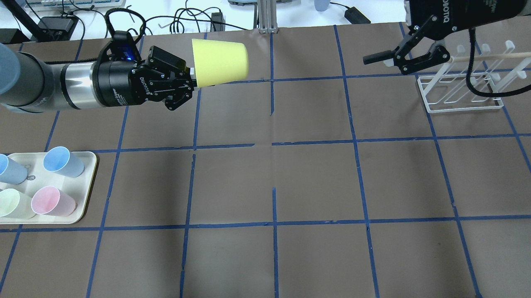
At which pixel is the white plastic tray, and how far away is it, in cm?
(38, 176), 87.7 cm
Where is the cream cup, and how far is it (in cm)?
(13, 203), 79.0 cm
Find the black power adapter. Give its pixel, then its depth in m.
(352, 14), 1.164 m
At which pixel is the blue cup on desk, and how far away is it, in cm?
(321, 5), 118.0 cm
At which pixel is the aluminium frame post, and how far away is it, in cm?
(267, 19), 100.5 cm
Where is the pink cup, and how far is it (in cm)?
(47, 200), 80.7 cm
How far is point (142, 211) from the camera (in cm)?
81.9
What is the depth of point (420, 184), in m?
0.81
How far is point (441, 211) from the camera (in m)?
0.78
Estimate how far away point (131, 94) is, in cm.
46.8
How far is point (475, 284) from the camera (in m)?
0.70
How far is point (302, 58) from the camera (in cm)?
101.5
